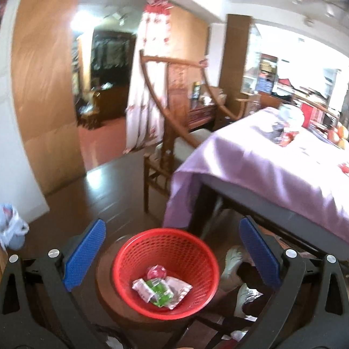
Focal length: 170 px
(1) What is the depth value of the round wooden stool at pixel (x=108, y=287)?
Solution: 36.7 centimeters
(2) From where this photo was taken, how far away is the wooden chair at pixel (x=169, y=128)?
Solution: 67.6 centimeters
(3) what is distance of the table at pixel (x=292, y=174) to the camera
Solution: 25.3 centimeters
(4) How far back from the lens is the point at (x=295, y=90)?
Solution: 362.4 centimeters
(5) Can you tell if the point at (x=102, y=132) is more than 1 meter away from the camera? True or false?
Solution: True
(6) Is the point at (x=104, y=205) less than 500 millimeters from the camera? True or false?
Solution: False
